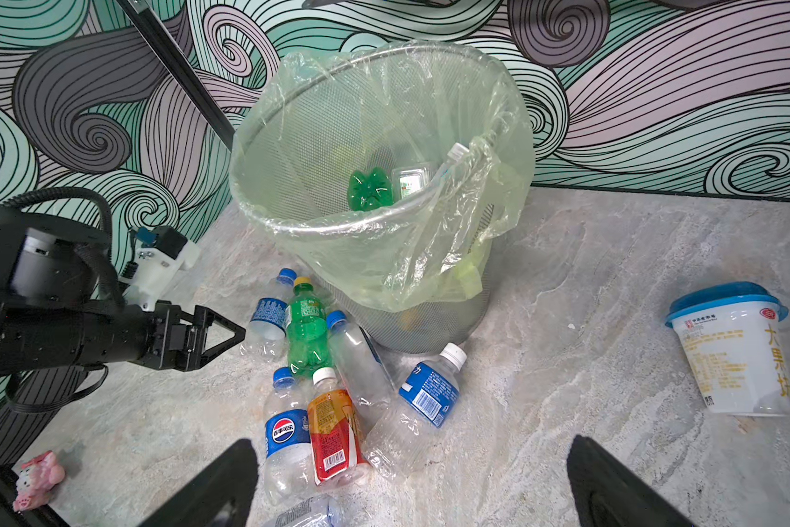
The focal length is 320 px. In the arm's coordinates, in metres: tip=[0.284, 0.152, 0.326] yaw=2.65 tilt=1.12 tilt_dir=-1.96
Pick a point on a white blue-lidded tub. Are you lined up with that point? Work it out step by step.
White blue-lidded tub: pixel (731, 349)
Going straight down, the gripper lands at: (471, 508)
Gap right in the picture ≈ 0.273 m
Gap up in the picture ≈ 0.112 m
Picture right, in the arm's axes = (cos(yaw), sin(yaw)) = (cos(2.65), sin(2.65)) = (-0.882, 0.472)
Picture up, in the arm's axes = (-sin(yaw), cos(yaw)) = (-0.472, -0.882)
Move = gap right * picture right + gap up * picture up = 0.273 * (-0.882, 0.472) + 0.112 * (-0.472, -0.882) = (-0.294, 0.030) m
Target = tip + move = (0.284, 0.152) + (-0.294, 0.030) = (-0.010, 0.182) m
Distance to move = sqrt((-0.294)^2 + 0.030^2) = 0.296 m
Lined up (within 0.02 m)? 0.296 >= 0.02, so no
